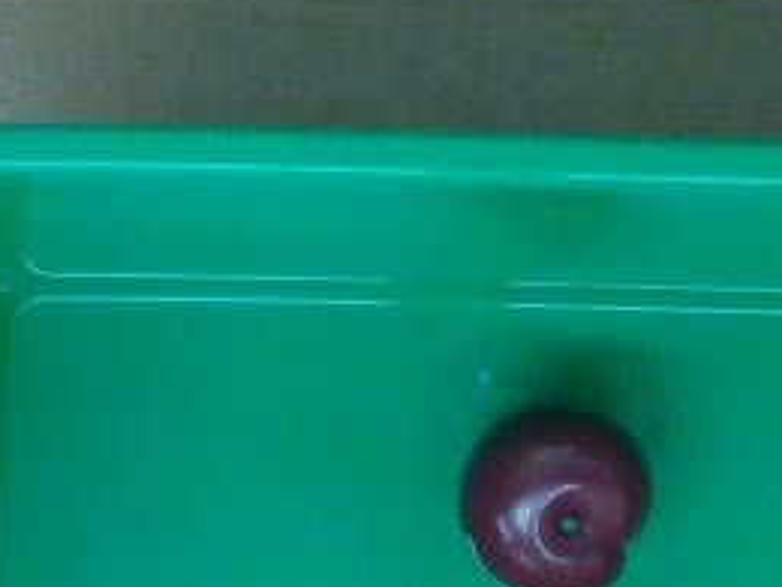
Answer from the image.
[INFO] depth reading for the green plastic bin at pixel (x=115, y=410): 53.0 cm
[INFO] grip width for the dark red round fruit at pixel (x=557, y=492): 4.6 cm
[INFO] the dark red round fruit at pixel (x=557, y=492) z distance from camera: 47.9 cm
